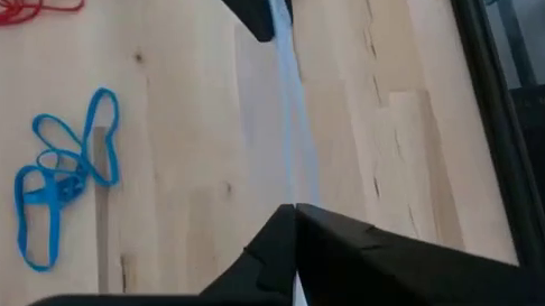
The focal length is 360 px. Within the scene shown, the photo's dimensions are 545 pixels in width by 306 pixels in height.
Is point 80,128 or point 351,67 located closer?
point 80,128

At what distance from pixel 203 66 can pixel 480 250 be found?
296mm

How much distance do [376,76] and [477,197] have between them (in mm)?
147

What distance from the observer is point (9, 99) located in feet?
0.891

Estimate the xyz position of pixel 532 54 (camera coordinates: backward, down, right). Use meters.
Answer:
(-1.377, -0.366, 0.961)

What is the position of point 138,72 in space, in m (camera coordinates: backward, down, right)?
(-0.299, -0.067, -0.112)

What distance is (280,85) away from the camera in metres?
0.325

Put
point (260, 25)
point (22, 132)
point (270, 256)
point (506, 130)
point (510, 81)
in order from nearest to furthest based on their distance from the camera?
point (270, 256)
point (260, 25)
point (22, 132)
point (506, 130)
point (510, 81)

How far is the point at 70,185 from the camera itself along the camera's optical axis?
26.3 cm

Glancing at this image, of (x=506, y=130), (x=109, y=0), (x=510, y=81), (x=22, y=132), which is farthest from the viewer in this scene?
(x=510, y=81)

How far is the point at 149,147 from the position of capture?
28.7cm

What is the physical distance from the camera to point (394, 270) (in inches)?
2.25

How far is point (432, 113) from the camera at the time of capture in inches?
13.96

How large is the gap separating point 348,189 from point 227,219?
0.352 feet

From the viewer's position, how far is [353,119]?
33.4 cm

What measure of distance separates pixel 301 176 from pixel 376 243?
0.239 meters

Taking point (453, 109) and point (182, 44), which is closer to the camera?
point (182, 44)

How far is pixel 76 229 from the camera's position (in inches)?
10.28

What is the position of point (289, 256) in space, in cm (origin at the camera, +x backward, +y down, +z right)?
(-7.1, 2.0, 0.3)

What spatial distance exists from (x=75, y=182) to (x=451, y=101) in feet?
1.132

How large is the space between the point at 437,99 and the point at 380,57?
0.069 m

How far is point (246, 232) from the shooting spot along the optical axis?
0.945ft
